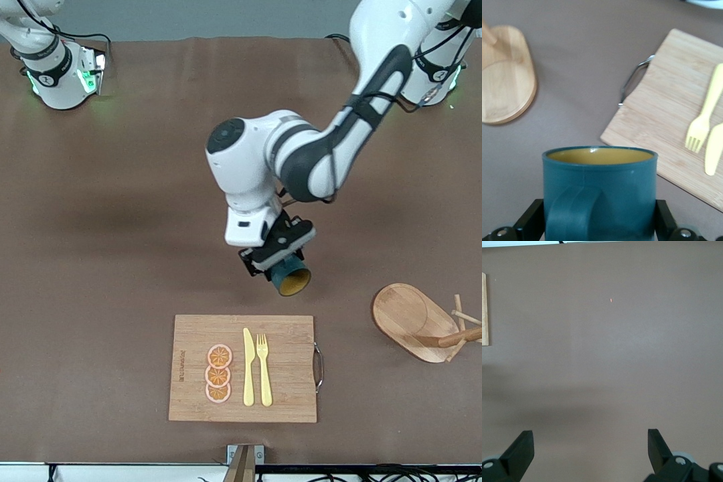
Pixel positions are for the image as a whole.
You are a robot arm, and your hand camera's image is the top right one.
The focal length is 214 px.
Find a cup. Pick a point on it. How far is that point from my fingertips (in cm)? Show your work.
Where the fingertips would meet: pixel (600, 215), depth: about 16.4 cm
Cup: pixel (600, 186), depth: about 10.6 cm
Ahead = object depth - fingertip depth = 10.6 - 16.4 = -5.8 cm
Right of the fingertips: about 0.4 cm
Down from the fingertips: about -3.6 cm
Total distance = sqrt(ahead^2 + right^2 + down^2) = sqrt((-5.8)^2 + 0.4^2 + (-3.6)^2) = 6.8 cm
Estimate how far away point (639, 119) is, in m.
0.329
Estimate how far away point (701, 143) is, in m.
0.303
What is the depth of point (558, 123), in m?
0.359
